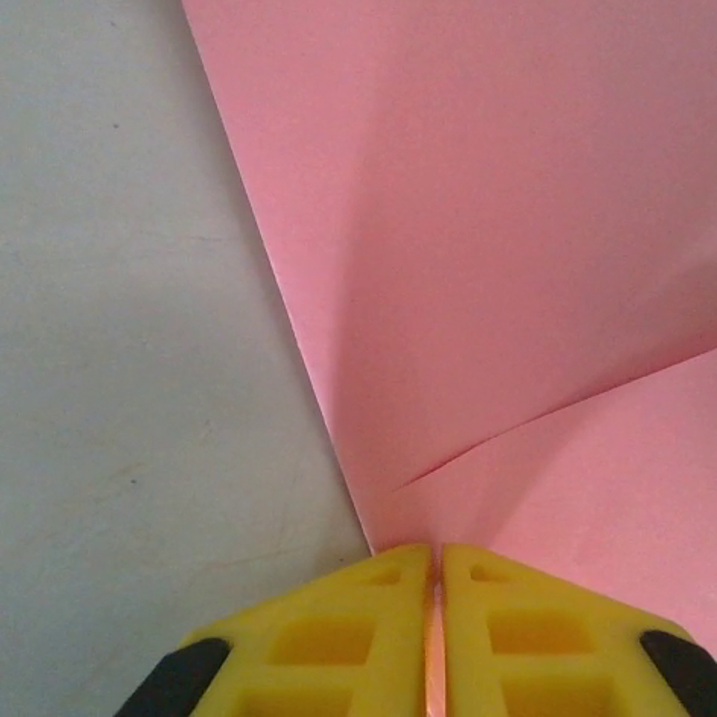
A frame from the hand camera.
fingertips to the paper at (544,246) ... Right 0.020 m; up 0.043 m; forward 0.034 m.
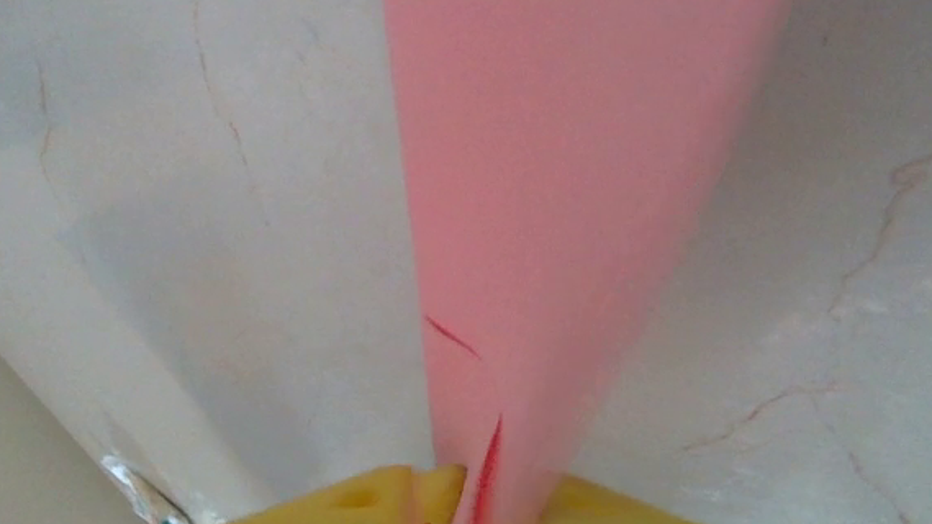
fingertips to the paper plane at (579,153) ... Right 0.021 m; up 0.036 m; forward 0.052 m.
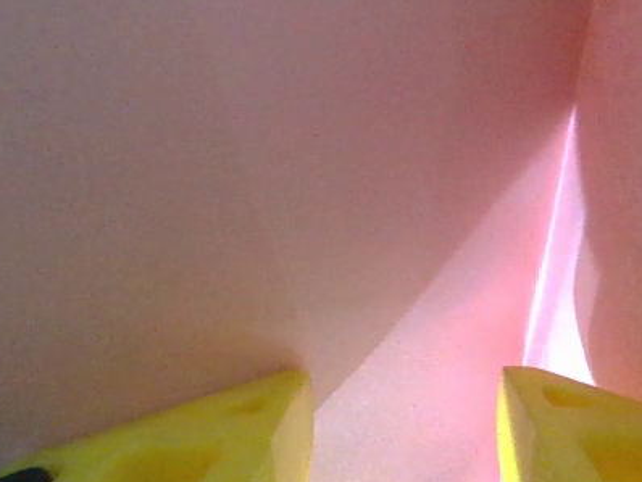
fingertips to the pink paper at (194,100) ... Left 0.021 m; up 0.050 m; back 0.009 m.
